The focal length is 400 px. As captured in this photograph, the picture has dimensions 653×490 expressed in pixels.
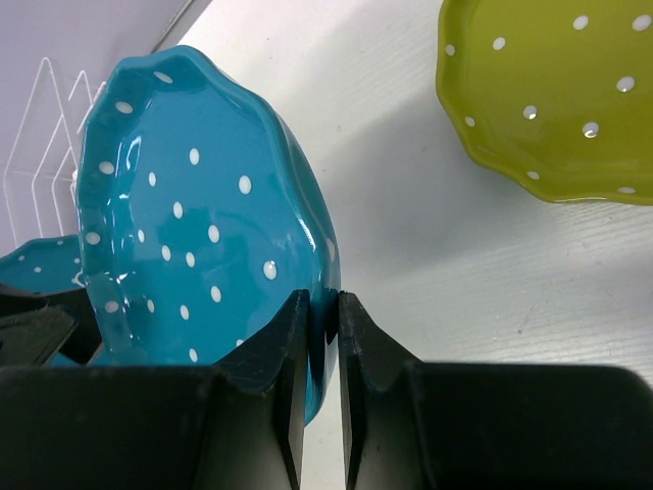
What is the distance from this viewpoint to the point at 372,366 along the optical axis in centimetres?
7.7

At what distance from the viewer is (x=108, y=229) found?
0.793ft

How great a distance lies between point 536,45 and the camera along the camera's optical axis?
235mm

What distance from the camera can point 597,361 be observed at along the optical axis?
23.4 centimetres

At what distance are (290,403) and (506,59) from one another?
25.2 cm

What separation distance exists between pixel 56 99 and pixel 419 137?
0.578 meters

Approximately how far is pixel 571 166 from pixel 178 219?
22.0 cm

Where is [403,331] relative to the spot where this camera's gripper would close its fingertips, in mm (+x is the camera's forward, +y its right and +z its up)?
(170, 64, -49)

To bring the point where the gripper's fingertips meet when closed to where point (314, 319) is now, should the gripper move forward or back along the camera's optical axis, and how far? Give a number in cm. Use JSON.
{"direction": "back", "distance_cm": 1.9}

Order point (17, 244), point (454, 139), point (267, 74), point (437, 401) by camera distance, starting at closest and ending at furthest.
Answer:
1. point (437, 401)
2. point (454, 139)
3. point (267, 74)
4. point (17, 244)

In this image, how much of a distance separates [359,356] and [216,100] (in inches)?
5.19

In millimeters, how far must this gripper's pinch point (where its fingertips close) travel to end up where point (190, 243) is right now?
88

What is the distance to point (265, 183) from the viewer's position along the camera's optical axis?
0.528 ft

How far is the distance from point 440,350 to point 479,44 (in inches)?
8.38

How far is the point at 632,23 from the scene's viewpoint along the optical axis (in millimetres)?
207

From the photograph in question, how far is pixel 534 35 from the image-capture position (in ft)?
0.773

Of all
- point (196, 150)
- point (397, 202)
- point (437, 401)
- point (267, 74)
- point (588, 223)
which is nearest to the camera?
point (437, 401)

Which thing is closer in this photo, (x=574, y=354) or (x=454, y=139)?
(x=574, y=354)

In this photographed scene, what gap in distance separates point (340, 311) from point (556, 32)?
22.0cm

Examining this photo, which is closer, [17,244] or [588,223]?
[588,223]

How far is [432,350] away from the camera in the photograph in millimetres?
304

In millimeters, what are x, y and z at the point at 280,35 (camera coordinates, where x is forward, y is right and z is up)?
(382, -41, 199)

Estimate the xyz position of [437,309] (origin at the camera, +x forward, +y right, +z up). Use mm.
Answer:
(299, 85, -49)

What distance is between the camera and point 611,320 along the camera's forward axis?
0.228m

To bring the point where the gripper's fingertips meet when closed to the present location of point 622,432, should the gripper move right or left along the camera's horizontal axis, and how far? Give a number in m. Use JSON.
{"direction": "right", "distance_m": 0.022}

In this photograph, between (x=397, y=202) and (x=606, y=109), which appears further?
(x=397, y=202)

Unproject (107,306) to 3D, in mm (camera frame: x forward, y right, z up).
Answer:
(240, -130, -38)
